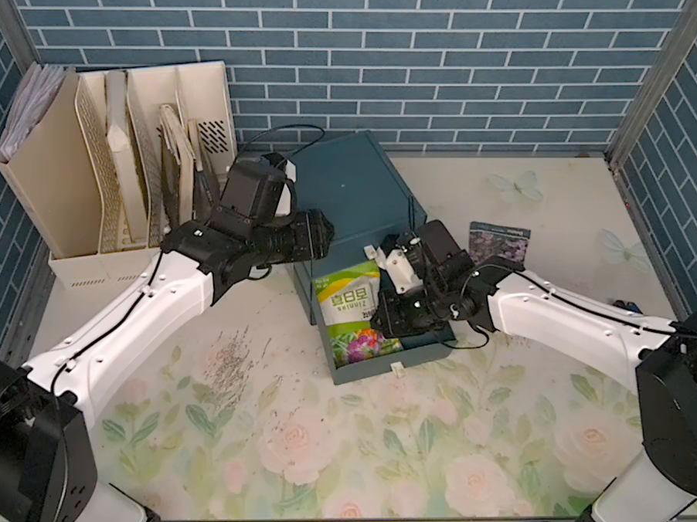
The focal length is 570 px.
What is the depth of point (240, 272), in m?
0.615
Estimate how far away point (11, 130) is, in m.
0.839
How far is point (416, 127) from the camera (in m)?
1.226
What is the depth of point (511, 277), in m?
0.637
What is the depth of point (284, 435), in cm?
86.2
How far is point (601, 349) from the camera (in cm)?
52.0
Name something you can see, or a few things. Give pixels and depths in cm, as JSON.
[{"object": "white file organizer rack", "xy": [168, 144], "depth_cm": 96.1}, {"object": "white book in rack", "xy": [120, 134], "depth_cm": 88.9}, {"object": "beige folder with papers", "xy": [49, 158], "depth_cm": 96.8}]
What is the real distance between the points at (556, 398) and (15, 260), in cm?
97.5
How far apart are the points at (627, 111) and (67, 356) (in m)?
1.161
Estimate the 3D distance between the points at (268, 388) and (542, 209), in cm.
65.4
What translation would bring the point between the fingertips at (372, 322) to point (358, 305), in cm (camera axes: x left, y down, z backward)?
2.1, -2.4, -1.2
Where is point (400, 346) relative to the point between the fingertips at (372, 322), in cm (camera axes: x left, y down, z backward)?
-3.9, 2.9, 3.3
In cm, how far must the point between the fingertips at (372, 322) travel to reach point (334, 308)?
6.3
